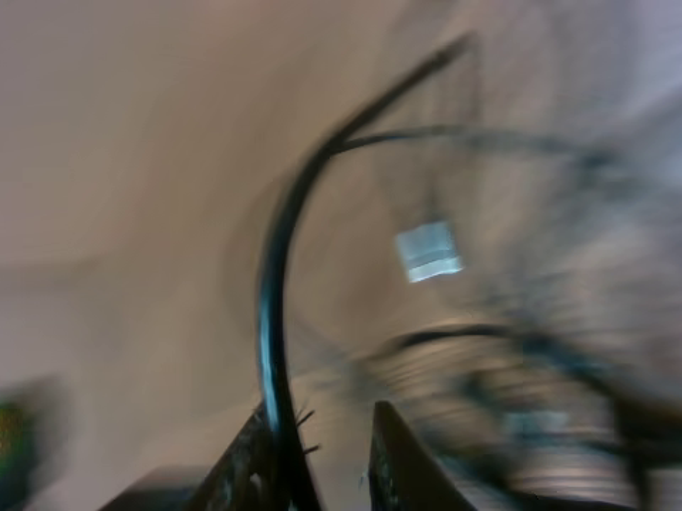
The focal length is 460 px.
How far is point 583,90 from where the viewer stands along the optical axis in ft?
0.609

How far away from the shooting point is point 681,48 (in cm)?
16.1

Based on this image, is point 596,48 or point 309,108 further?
point 309,108

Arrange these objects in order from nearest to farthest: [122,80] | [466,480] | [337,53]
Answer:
[466,480]
[337,53]
[122,80]

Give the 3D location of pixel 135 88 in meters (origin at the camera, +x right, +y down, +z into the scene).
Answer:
(-0.236, -0.192, 0.525)

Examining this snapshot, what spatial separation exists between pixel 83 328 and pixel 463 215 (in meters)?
0.909

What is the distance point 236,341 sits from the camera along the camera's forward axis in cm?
43.9

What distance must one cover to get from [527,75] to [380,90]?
0.089 metres

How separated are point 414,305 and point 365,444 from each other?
0.377 feet

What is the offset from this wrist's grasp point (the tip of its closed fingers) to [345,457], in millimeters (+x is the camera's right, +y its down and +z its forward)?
(5, 113, 240)

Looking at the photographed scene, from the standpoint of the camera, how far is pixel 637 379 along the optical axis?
18.5 cm

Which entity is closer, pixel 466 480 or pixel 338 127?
pixel 466 480

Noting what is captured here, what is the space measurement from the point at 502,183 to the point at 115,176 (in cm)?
59.9

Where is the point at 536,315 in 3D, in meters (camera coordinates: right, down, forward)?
(0.090, 0.028, 0.213)

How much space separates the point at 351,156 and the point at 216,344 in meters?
0.273

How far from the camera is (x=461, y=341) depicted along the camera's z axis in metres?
0.246

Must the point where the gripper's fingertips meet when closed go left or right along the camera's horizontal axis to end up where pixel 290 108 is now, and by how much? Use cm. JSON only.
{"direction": "left", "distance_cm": 3.5}

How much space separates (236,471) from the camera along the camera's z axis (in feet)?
0.207

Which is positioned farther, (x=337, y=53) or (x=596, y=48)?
(x=337, y=53)

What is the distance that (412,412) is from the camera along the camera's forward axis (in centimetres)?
27.9

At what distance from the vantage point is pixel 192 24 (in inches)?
16.71

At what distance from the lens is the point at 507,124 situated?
0.692 ft

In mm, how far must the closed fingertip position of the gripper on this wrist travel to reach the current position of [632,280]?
147

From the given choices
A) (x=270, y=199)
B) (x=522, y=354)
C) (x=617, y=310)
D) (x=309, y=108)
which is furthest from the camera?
(x=270, y=199)

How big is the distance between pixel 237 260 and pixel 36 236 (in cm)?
51.2

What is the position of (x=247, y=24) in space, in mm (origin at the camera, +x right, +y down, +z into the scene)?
(-73, -181, 358)

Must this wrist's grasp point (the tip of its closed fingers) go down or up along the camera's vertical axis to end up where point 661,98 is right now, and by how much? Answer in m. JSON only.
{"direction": "up", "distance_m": 0.091}
